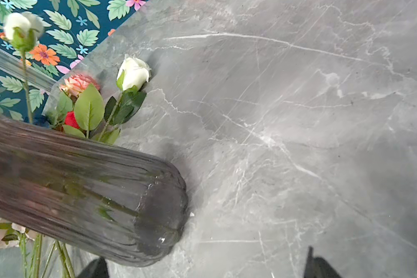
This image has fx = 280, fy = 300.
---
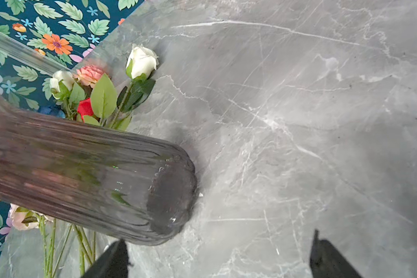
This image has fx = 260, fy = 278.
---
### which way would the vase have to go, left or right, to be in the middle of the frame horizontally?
Right

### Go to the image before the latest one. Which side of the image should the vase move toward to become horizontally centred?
Right

